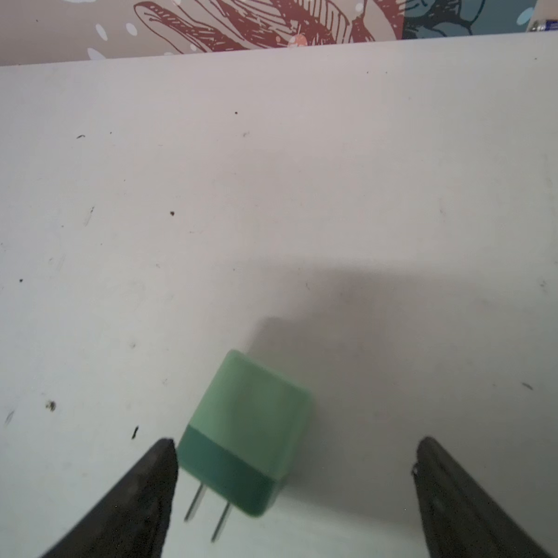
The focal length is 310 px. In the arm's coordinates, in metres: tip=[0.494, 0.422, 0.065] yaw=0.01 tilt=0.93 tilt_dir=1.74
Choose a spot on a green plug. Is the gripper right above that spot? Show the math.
Green plug: at (240, 440)
Going straight down, the gripper lands at: (315, 446)
Offset right in the picture ≈ -0.025 m
Offset up in the picture ≈ 0.003 m
Picture right, in the arm's axes = (cos(yaw), sin(yaw)) = (cos(0.01), sin(0.01)) = (1.000, 0.010)
Picture up, in the arm's axes = (-sin(yaw), cos(yaw)) = (-0.010, 1.000)
Move = offset right · picture right + offset up · picture up = -0.025 · (1.000, 0.010) + 0.003 · (-0.010, 1.000) = (-0.025, 0.003) m
Goal = tip + move = (0.494, 0.422) + (-0.025, 0.003) = (0.469, 0.425) m
Distance to move = √((-0.025)² + 0.003²) = 0.025 m
Lined up (within 0.02 m)? 0.025 ≥ 0.02, so no
